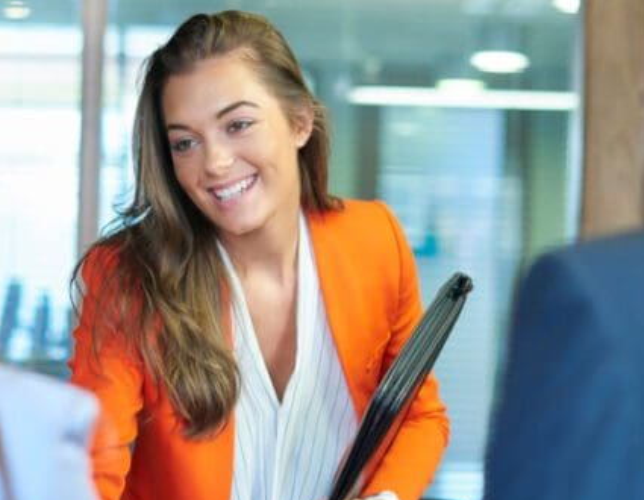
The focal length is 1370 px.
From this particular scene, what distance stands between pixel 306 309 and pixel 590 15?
171 centimetres

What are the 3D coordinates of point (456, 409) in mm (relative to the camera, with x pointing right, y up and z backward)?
(367, -435, -3740)

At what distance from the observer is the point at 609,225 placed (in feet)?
12.0

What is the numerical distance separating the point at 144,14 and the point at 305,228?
139cm

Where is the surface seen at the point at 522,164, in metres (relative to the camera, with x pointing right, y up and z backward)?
(0.54, 0.23, -3.78)

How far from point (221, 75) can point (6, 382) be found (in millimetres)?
1234

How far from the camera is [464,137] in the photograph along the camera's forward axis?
3780 millimetres

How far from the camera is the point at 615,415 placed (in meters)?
1.01

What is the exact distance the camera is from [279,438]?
7.35 feet

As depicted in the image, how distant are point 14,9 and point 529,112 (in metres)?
1.41

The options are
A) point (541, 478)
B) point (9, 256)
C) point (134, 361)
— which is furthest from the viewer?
point (9, 256)

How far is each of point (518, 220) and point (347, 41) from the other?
671mm

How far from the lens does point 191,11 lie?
144 inches

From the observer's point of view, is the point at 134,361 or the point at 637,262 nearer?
the point at 637,262

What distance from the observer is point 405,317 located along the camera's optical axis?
251 cm

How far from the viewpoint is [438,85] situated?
3770mm

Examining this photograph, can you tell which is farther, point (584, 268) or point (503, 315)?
point (503, 315)

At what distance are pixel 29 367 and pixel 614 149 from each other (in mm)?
1657

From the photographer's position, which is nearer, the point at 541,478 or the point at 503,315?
the point at 541,478

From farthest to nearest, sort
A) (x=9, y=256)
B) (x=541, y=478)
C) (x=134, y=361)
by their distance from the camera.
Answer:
(x=9, y=256) → (x=134, y=361) → (x=541, y=478)

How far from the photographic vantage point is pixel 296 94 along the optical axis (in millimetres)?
2414

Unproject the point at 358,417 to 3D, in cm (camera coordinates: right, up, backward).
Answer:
(6, -29, -235)

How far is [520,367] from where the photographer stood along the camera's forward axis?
3.60ft
